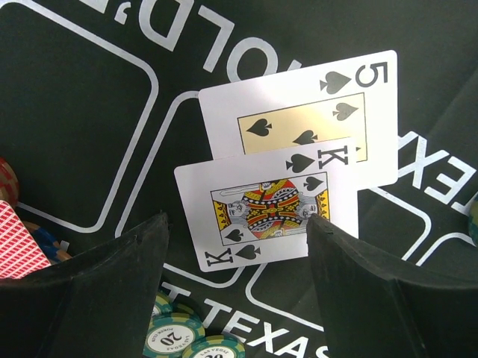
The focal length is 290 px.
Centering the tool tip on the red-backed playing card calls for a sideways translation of 10 centimetres left.
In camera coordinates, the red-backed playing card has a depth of 14 centimetres.
